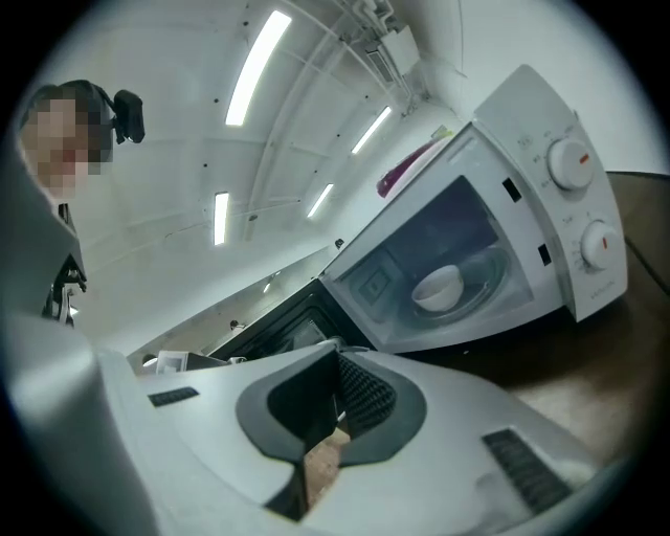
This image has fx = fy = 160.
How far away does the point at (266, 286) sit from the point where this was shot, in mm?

It's 4632 millimetres away.

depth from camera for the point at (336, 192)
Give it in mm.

I'd say 4390 millimetres.

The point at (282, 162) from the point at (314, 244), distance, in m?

~2.790 metres

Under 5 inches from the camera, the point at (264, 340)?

no

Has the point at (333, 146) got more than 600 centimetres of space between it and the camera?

no

